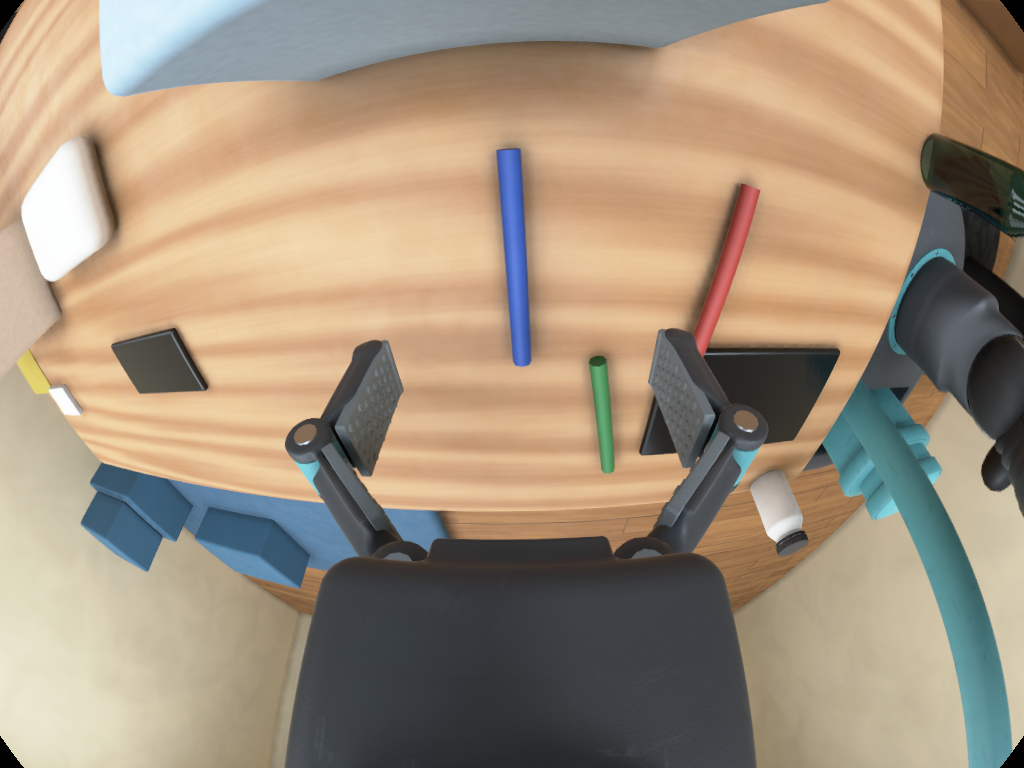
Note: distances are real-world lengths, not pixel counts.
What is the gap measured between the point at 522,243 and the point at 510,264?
0.044 feet

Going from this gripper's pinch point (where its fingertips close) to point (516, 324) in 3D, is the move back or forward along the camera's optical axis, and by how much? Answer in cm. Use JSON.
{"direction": "forward", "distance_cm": 8.1}

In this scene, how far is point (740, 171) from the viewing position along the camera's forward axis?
0.157 metres

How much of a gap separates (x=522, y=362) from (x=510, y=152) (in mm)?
125

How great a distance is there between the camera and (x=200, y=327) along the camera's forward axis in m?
0.229

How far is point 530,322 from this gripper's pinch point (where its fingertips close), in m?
0.097

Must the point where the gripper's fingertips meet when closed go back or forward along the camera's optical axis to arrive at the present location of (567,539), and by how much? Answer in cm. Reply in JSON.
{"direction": "back", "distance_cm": 7.5}

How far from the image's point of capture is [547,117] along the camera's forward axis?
15.0cm

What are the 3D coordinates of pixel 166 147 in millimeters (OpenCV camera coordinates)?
(-227, -155, 134)

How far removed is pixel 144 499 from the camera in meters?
1.044

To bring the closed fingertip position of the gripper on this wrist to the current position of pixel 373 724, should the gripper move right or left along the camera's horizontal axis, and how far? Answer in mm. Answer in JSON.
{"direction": "left", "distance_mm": 23}

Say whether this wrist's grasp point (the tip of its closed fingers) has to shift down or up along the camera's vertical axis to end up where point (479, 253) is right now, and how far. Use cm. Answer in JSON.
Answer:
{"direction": "up", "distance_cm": 6.3}

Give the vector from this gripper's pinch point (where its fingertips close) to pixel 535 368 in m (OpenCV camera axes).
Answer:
(0.012, -0.001, 0.116)

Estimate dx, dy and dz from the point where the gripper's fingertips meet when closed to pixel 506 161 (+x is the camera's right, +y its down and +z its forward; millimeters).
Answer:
(-7, -96, 20)

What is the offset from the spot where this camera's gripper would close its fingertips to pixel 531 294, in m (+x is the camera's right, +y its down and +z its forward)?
(0.007, -0.043, 0.080)

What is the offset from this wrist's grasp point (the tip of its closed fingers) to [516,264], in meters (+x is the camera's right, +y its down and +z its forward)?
(-0.002, -0.054, 0.055)

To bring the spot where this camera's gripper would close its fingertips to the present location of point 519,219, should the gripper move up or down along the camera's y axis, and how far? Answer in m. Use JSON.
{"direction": "up", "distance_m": 0.073}

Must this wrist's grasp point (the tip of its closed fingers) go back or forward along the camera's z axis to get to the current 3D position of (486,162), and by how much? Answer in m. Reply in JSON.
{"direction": "forward", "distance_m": 0.030}

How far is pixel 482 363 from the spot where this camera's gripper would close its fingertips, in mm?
117
